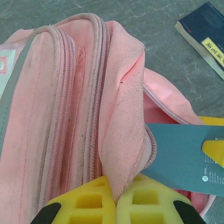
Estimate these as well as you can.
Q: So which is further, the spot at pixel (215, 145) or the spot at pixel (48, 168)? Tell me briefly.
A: The spot at pixel (215, 145), by depth.
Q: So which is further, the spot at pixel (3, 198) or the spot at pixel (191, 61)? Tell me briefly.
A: The spot at pixel (191, 61), by depth.
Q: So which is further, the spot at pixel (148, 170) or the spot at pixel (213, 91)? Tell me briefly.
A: The spot at pixel (213, 91), by depth.
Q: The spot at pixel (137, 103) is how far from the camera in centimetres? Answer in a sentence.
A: It's about 8.4 cm away.
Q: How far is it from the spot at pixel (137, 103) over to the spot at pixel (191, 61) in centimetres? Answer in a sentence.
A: They're about 42.6 cm apart.
